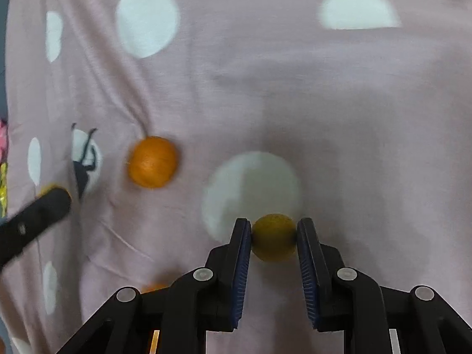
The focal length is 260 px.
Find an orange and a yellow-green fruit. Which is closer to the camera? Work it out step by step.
Orange: at (153, 162), depth ≈ 17.6 cm
Yellow-green fruit: at (274, 232), depth ≈ 12.0 cm
Depths: 12.0 < 17.6
Closer to the camera: yellow-green fruit
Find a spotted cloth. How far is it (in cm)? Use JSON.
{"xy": [372, 54], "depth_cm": 16.8}
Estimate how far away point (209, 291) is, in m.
0.074
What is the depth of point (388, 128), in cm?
15.7
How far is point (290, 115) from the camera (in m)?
0.189
